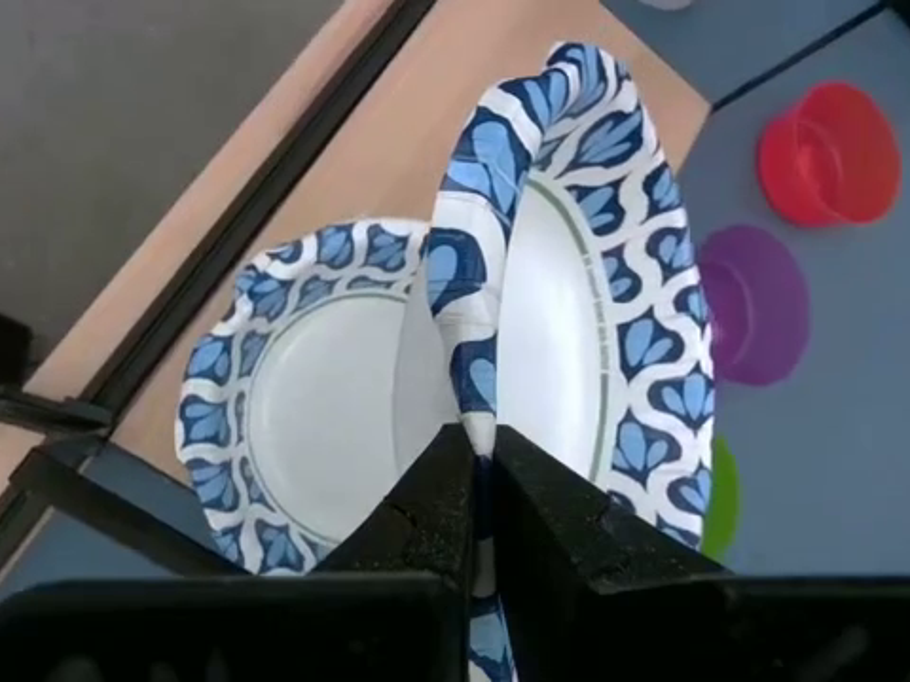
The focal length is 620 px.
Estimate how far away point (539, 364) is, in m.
0.166
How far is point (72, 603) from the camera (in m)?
0.035
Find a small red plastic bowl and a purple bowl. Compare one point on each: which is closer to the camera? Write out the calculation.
Small red plastic bowl: at (827, 144), depth ≈ 54.9 cm
Purple bowl: at (755, 290), depth ≈ 49.1 cm
Compare the depths: 49.1 < 54.9
Closer: purple bowl
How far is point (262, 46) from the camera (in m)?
1.377
